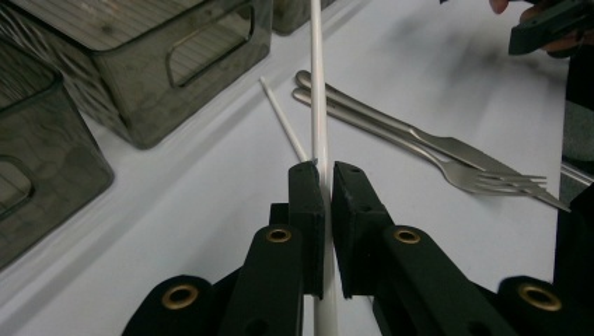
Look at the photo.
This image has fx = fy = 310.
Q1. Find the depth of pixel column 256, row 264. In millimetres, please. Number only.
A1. 62

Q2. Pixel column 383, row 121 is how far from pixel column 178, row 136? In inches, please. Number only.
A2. 6.2

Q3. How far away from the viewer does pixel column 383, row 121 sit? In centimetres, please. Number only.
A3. 24.5

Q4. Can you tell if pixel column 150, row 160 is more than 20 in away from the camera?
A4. No.

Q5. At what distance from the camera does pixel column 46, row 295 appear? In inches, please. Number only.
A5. 6.0

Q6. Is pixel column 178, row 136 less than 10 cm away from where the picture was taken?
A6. No.

